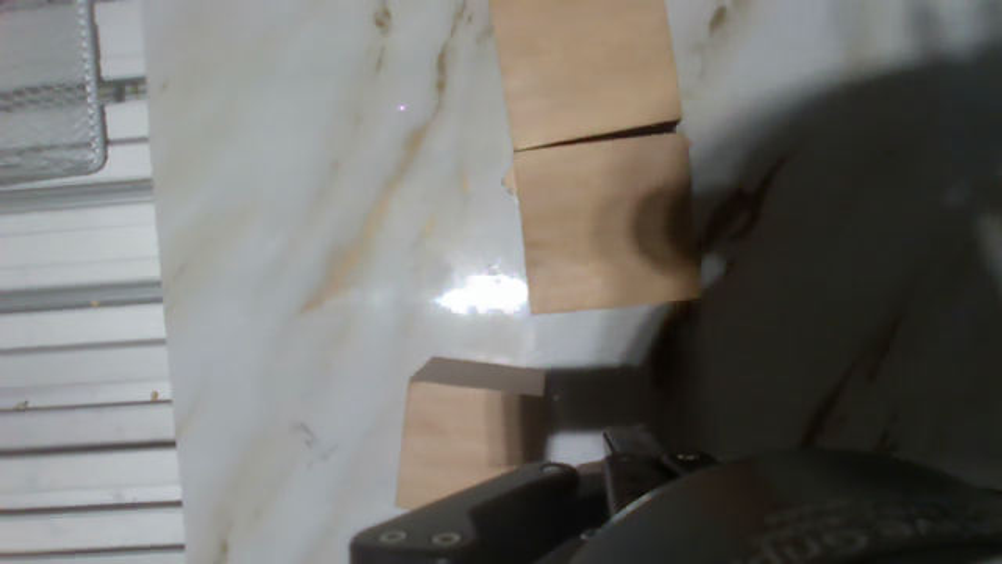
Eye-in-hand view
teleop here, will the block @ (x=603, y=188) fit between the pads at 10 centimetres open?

Yes.

